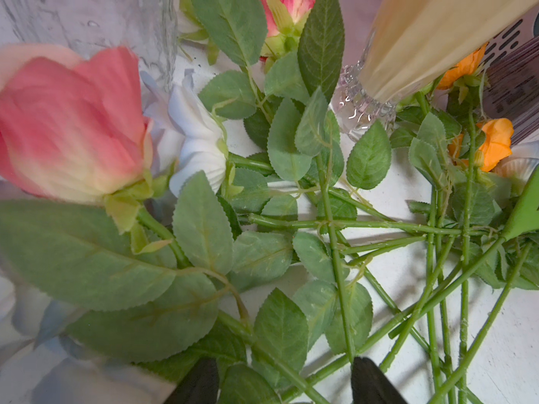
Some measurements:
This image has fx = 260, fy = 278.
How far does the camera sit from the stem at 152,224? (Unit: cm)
Somewhere near 11.1 cm.

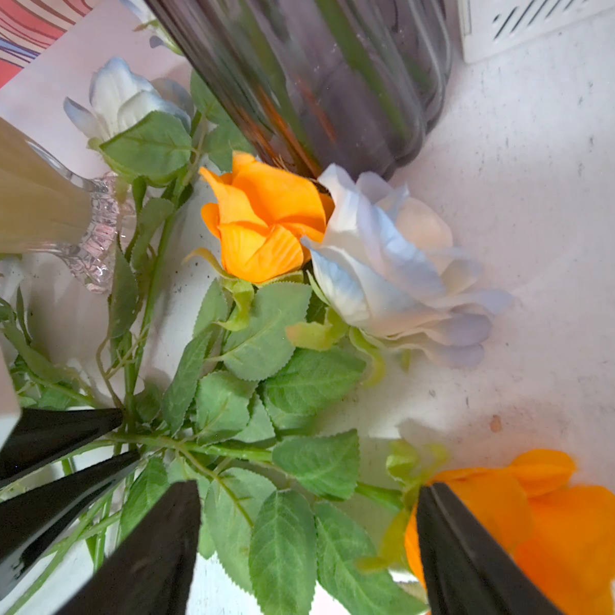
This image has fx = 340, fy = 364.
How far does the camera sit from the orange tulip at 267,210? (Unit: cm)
Somewhere near 15.8 cm.

